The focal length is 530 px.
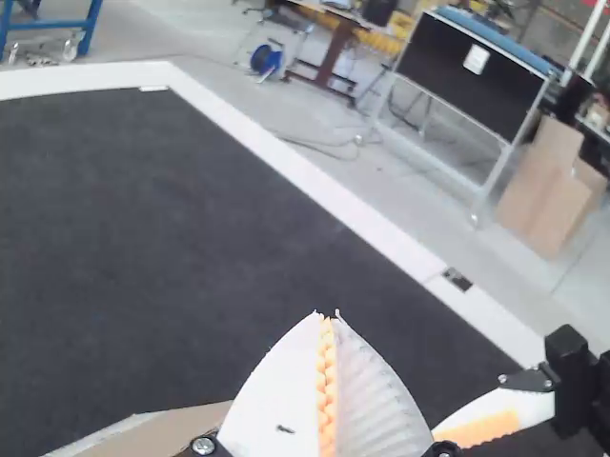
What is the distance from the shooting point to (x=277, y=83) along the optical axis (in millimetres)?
3846

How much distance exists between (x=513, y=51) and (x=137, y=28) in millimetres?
2968

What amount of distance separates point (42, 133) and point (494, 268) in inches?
96.78

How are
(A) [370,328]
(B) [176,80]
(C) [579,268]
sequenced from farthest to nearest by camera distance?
(C) [579,268], (B) [176,80], (A) [370,328]

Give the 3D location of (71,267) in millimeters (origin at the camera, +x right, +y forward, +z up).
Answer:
(-257, 470, -29)

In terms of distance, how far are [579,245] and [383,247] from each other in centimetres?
348.0

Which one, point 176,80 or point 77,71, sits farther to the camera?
point 176,80

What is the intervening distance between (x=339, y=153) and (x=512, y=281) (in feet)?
4.114

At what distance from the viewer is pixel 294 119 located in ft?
10.833

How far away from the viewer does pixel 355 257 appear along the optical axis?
2.319 feet

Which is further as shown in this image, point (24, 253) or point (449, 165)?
point (449, 165)

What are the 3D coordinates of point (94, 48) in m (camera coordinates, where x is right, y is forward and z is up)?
(-1.627, 3.094, 1.325)

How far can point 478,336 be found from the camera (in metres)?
0.667

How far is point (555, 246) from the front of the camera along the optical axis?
3117 millimetres

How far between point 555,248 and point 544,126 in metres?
0.793

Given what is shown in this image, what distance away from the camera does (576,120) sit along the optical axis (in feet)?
12.791

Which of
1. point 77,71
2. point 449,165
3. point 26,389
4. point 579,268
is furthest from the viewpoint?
point 449,165

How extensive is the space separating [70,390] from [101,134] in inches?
18.22

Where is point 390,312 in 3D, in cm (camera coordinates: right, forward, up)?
(7.5, 63.3, -9.0)

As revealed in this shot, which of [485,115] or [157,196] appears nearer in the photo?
[157,196]

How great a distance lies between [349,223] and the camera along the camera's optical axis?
0.793m

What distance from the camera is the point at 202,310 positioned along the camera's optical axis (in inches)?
19.92

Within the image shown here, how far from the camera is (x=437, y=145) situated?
13.305ft
